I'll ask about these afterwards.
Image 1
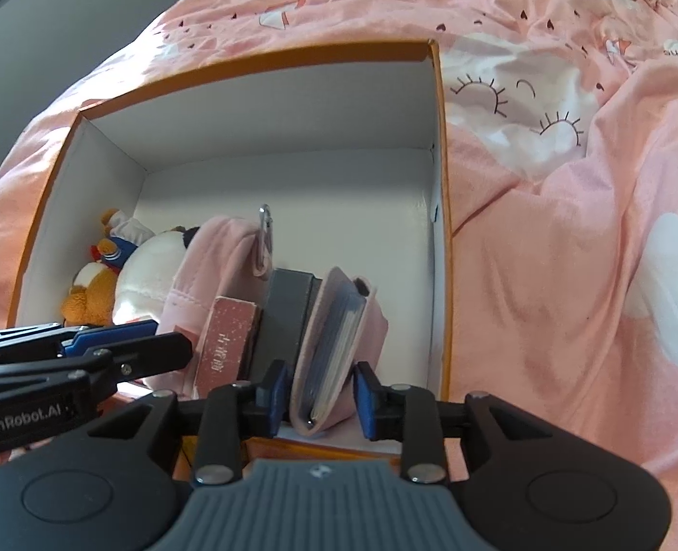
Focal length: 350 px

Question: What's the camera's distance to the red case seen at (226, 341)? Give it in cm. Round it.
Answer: The red case seen at (226, 341) appears at a camera distance of 18cm.

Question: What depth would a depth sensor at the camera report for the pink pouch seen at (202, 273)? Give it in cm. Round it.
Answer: Relative to the camera, the pink pouch seen at (202, 273) sits at a depth of 19cm.

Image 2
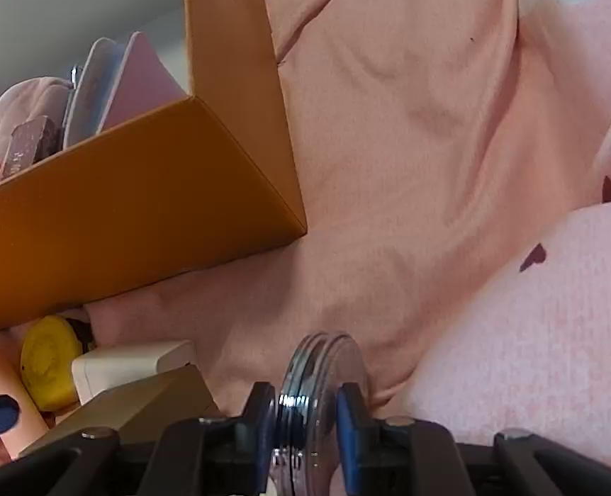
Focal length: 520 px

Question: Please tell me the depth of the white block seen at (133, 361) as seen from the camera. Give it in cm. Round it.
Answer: Looking through the camera, the white block seen at (133, 361) is about 22cm away.

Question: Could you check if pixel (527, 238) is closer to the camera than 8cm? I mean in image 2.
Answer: No

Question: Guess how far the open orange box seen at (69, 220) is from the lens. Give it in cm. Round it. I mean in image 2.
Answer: Looking through the camera, the open orange box seen at (69, 220) is about 21cm away.

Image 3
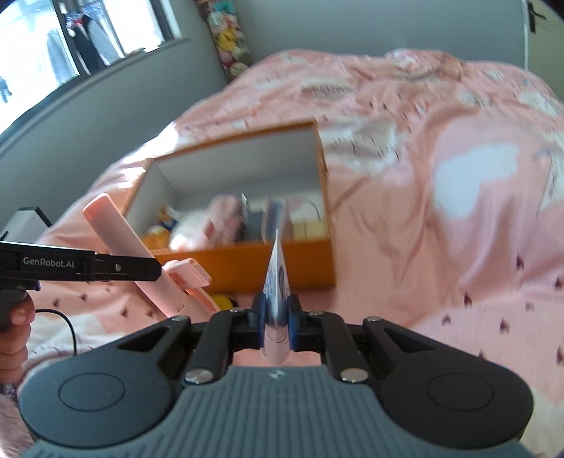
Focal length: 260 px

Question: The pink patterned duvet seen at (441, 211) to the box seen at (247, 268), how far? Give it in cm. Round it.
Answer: The 3D distance between the pink patterned duvet seen at (441, 211) and the box seen at (247, 268) comes to 25cm.

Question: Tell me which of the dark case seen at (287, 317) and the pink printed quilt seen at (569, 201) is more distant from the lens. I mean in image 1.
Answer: When the dark case seen at (287, 317) and the pink printed quilt seen at (569, 201) are compared by camera distance, the farther is the pink printed quilt.

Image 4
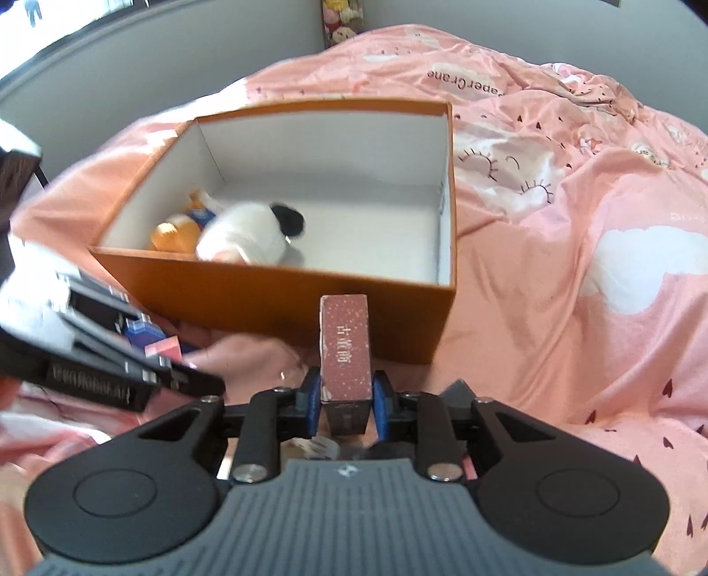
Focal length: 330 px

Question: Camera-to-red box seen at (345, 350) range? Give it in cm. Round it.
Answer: The depth of the red box seen at (345, 350) is 14cm.

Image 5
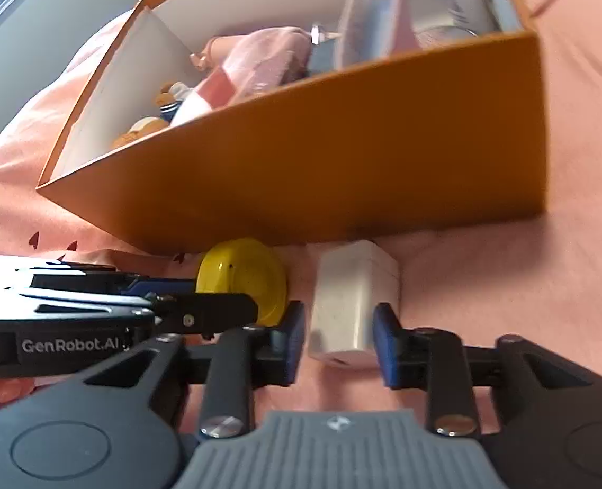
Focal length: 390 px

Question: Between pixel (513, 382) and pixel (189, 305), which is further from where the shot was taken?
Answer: For pixel (189, 305) versus pixel (513, 382), the deeper object is pixel (189, 305).

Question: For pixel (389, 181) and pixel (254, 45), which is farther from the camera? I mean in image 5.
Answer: Measured from the camera, the farther of pixel (389, 181) and pixel (254, 45) is pixel (254, 45).

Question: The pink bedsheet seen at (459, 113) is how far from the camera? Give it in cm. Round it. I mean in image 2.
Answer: The estimated depth of the pink bedsheet seen at (459, 113) from the camera is 24cm.

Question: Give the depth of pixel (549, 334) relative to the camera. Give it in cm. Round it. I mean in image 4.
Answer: The distance from the camera to pixel (549, 334) is 25cm.

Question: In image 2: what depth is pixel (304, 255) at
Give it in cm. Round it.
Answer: The range from the camera to pixel (304, 255) is 24cm.

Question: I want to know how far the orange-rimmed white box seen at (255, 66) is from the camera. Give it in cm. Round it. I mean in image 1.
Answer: The orange-rimmed white box seen at (255, 66) is at a depth of 21cm.

